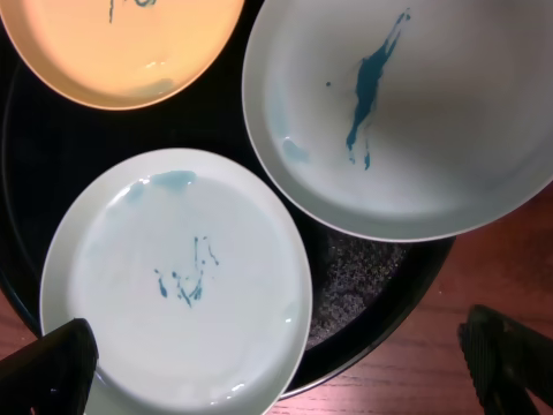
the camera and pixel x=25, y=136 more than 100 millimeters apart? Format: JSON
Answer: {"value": true}
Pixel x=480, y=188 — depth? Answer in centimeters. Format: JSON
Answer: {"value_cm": 19.3}
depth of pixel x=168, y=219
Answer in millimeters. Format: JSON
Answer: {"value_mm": 251}
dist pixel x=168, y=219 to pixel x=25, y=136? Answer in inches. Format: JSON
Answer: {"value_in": 5.7}
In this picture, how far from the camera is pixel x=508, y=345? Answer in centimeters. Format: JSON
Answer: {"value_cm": 7.8}
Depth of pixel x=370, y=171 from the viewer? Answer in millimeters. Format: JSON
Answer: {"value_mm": 218}
